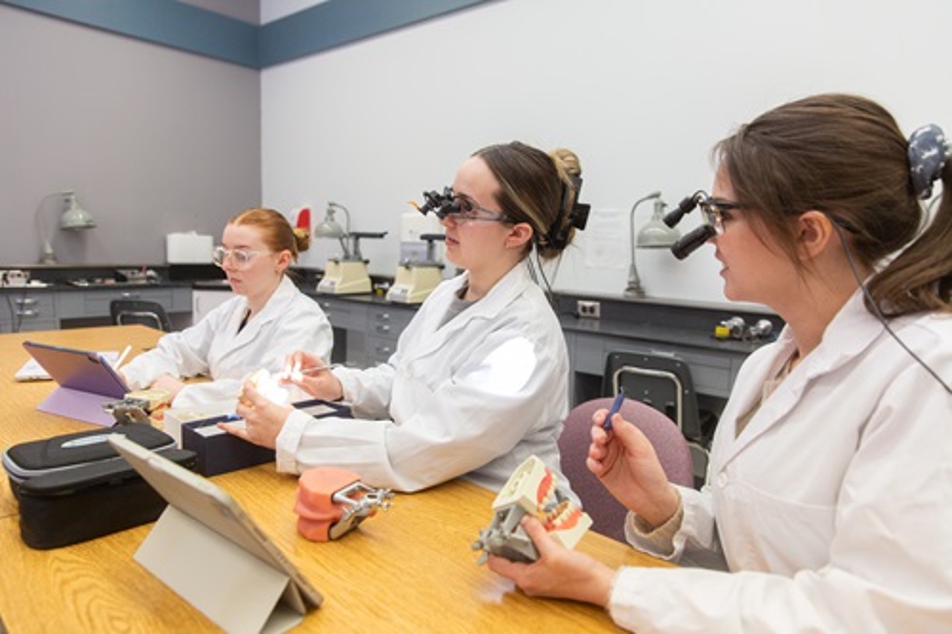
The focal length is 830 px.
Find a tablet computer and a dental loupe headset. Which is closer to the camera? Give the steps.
Tablet computer: at (216, 520), depth ≈ 68.6 cm
Dental loupe headset: at (553, 231), depth ≈ 115.3 cm
Compare the depths: 68.6 < 115.3
Answer: tablet computer
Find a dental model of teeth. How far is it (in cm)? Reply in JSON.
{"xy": [534, 503], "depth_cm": 72.1}
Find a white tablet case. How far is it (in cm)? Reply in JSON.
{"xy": [216, 553], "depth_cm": 70.9}
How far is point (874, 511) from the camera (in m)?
0.620
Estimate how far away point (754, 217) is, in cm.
76.1
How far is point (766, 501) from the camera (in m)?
0.739
